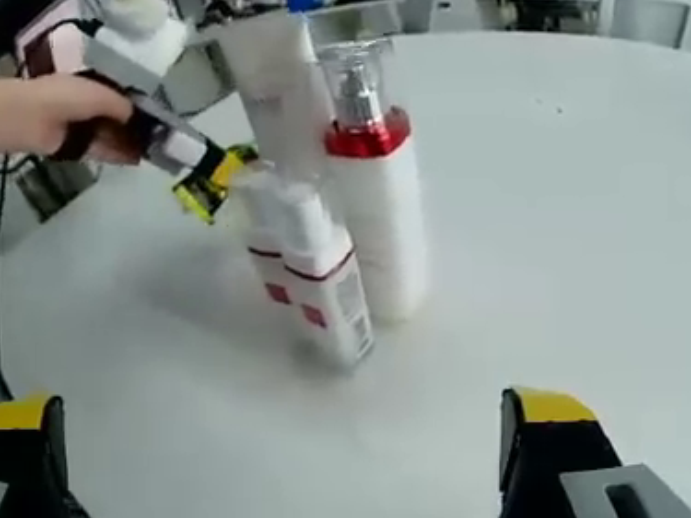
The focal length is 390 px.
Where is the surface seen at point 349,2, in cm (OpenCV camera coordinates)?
(9.0, -175.7, 229.2)

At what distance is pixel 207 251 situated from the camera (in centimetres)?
36.2

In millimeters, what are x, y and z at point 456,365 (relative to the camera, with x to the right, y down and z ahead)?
(66, 63, 219)

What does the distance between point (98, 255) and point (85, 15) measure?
0.536 meters

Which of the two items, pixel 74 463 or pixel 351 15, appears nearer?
pixel 74 463

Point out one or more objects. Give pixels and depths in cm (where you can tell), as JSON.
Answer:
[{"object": "red band", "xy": [316, 279]}, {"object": "red collar", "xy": [369, 137], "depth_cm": 17.5}, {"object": "tall white tube", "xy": [275, 96], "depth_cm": 19.8}]

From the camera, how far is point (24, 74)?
25.76 inches

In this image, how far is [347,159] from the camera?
0.604ft

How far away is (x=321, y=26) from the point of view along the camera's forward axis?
8.038 feet

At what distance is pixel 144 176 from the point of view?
57.0 centimetres

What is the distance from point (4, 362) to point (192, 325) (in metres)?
0.233

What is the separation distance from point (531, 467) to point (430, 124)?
46.0 centimetres

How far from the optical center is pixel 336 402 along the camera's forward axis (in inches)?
8.54

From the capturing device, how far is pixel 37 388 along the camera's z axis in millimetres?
250

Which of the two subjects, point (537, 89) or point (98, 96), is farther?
point (537, 89)

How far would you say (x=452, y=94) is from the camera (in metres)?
0.546

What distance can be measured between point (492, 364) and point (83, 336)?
333 millimetres

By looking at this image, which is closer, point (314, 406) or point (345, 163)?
point (345, 163)
